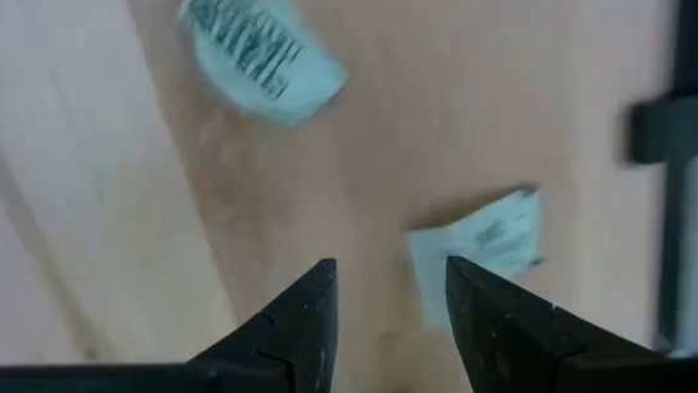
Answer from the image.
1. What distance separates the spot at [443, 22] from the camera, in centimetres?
12.7cm.
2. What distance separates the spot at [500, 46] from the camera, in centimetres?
13.5cm.
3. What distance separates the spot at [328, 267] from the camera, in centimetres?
10.0cm.
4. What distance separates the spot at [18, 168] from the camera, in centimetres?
10.7cm.
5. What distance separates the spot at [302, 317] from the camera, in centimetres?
7.2cm.
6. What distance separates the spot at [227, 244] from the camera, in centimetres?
12.7cm.
